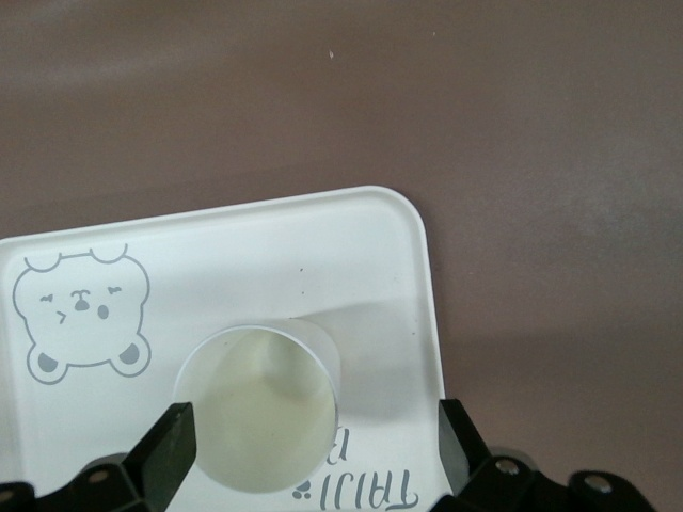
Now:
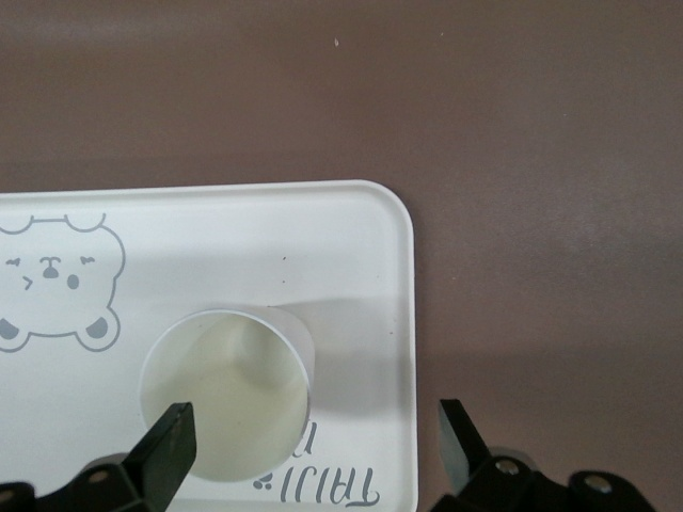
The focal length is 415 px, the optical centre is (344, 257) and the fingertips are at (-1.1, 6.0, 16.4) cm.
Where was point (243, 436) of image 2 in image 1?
[277, 447]
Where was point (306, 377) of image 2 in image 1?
[332, 384]
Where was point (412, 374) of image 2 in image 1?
[439, 373]
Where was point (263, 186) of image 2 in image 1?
[274, 201]
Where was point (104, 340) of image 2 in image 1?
[136, 366]
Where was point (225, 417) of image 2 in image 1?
[258, 430]
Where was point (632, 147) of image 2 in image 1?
[639, 123]
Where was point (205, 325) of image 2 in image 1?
[230, 343]
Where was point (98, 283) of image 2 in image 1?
[126, 311]
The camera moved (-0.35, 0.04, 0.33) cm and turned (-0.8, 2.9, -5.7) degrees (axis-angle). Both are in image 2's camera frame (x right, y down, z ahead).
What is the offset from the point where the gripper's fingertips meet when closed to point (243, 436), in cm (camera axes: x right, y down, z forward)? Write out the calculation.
Same point in image 1: (277, 447)
Lens distortion: small
Corrected for the turn = (277, 447) rotated by (0.8, -2.9, 5.7) degrees = (237, 433)
Parallax in x = 237 - 243 = -6 px, too small to triangulate
Depth by eye ≈ 20.9 cm
Right of the camera = (x - centre x) * depth / focal length = (243 - 344) * 20.9 / 415 = -5.1 cm
Down from the camera = (y - centre y) * depth / focal length = (436 - 257) * 20.9 / 415 = 9.0 cm
From the fingertips = (right, down, depth) - fingertips = (-5.1, 9.0, 20.9) - (-1.1, 6.0, 16.4) = (-4.0, 3.0, 4.5) cm
Between the fingers? no
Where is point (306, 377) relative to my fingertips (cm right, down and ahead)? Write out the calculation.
Same point in image 1: (332, 384)
Lens distortion: small
Corrected for the turn = (332, 384) rotated by (0.8, -2.9, 5.7) degrees = (299, 375)
Parallax in x = 299 - 306 = -7 px, too small to triangulate
Depth by eye ≈ 18.0 cm
Right of the camera = (x - centre x) * depth / focal length = (306 - 344) * 18.0 / 415 = -1.6 cm
Down from the camera = (y - centre y) * depth / focal length = (377 - 257) * 18.0 / 415 = 5.2 cm
From the fingertips = (right, down, depth) - fingertips = (-1.6, 5.2, 18.0) - (-1.1, 6.0, 16.4) = (-0.5, -0.8, 1.6) cm
Between the fingers? no
